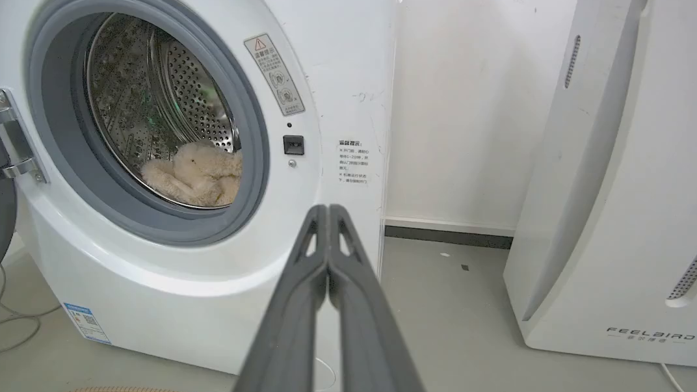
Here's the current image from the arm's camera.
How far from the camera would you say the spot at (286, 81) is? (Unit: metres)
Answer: 0.322m, roughly.
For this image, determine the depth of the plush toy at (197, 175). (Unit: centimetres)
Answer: It's about 56.6cm away.
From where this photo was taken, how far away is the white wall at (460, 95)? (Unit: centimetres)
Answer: The white wall at (460, 95) sits about 78.3cm away.
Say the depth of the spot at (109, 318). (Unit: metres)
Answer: About 0.571m.
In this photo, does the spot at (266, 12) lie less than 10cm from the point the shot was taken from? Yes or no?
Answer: No
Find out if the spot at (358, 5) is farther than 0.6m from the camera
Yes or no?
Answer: No
